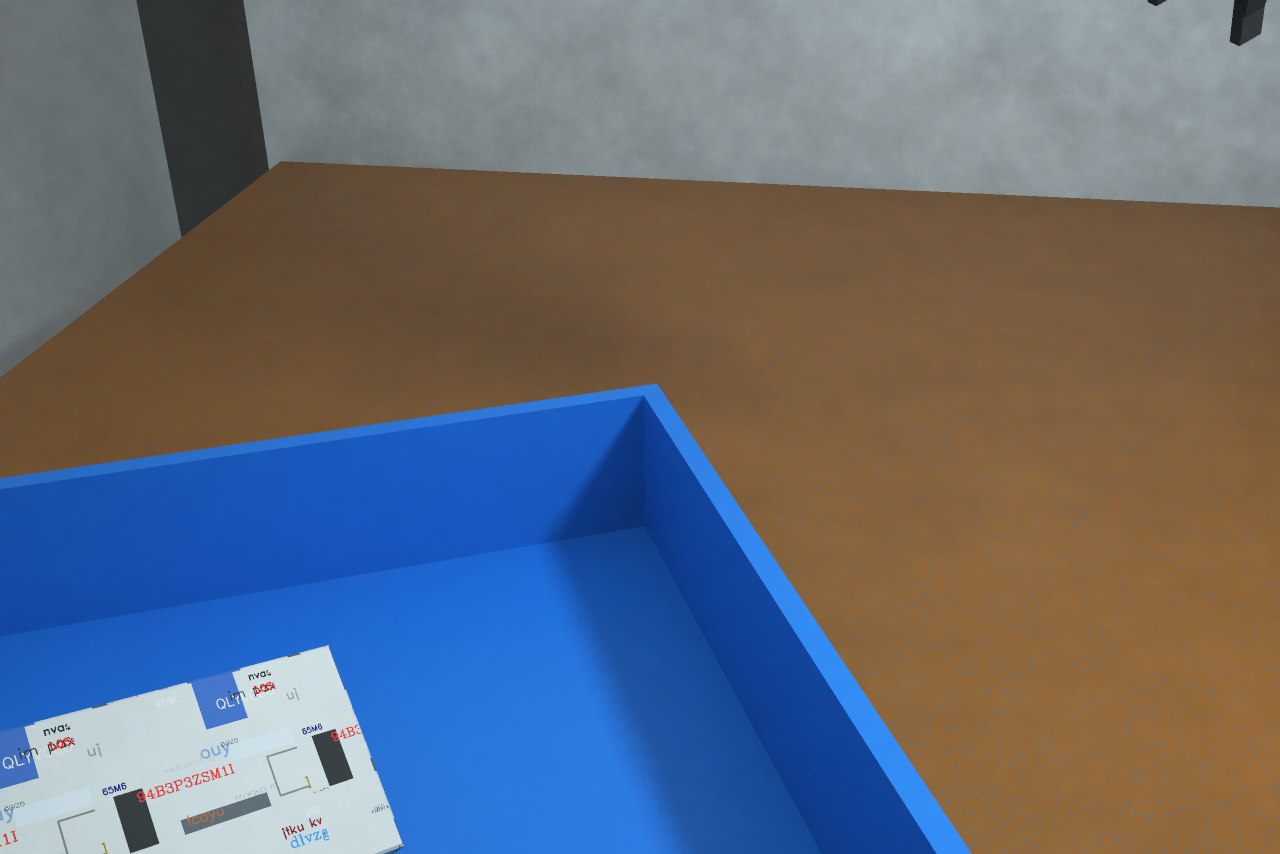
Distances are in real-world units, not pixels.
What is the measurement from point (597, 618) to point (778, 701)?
11.9cm

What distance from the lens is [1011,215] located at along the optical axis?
1016mm

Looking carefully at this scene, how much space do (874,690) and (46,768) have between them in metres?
0.32

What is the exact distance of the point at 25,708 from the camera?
525 mm

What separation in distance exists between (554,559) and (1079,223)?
1.910 feet

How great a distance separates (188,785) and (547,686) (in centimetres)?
19.8

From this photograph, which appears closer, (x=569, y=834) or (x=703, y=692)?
(x=569, y=834)

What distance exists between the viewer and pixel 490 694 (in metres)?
0.53

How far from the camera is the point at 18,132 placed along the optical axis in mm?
977

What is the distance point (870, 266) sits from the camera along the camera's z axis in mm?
929

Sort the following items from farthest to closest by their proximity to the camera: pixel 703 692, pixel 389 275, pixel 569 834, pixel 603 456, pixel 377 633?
pixel 389 275, pixel 603 456, pixel 377 633, pixel 703 692, pixel 569 834

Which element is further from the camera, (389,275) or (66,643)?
(389,275)

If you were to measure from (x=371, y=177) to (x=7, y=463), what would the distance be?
483 millimetres

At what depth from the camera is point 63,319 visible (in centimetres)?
105.1

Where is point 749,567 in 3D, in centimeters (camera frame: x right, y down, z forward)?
(4.1, 5.2, 48.7)

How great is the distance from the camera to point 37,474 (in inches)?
21.44

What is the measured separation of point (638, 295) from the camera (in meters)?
0.89

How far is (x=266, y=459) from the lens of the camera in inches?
22.14

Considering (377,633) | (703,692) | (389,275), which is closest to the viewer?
(703,692)

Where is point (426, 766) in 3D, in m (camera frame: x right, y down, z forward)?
(-0.081, 0.129, 0.495)

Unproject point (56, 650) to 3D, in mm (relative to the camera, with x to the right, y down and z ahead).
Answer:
(-249, 95, 557)

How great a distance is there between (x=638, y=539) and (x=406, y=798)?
0.617 feet

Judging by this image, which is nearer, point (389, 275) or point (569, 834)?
point (569, 834)
